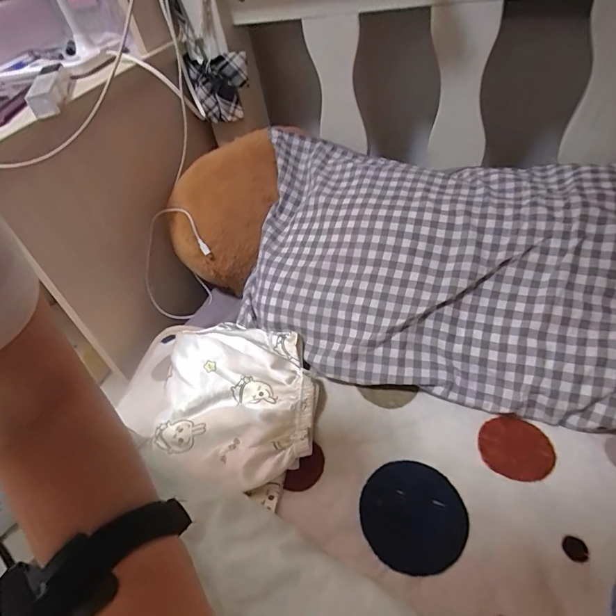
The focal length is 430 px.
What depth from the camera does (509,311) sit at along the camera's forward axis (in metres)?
0.519

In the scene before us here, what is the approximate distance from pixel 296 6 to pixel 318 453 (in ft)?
2.098

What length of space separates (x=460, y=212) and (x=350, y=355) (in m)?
0.237

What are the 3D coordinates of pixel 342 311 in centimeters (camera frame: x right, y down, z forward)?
(4.6, 0.4, 57.4)

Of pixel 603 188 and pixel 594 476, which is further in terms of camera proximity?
pixel 603 188

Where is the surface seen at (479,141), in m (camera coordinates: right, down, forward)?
(0.297, -0.289, 0.747)

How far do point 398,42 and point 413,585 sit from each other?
2.424ft

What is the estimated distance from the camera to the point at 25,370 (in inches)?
8.75

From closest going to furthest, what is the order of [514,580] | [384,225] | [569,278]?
[514,580], [569,278], [384,225]

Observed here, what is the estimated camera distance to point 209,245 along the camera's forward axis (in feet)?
2.195

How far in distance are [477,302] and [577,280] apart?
0.111 meters

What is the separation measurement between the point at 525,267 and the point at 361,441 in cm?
29.2

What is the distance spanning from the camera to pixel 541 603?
38.3 centimetres

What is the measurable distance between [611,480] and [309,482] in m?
0.317

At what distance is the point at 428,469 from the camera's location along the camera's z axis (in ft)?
1.584

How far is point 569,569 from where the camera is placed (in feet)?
1.303

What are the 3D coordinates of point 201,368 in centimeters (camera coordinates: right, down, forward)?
(-14.6, 8.4, 59.2)

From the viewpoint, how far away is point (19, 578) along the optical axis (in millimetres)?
246

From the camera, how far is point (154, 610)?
0.702 feet

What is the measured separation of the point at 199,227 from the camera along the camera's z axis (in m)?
0.667

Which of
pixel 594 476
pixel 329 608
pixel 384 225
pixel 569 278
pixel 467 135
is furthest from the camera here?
pixel 467 135

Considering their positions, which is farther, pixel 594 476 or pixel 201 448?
pixel 201 448

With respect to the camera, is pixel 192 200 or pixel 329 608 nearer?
pixel 329 608
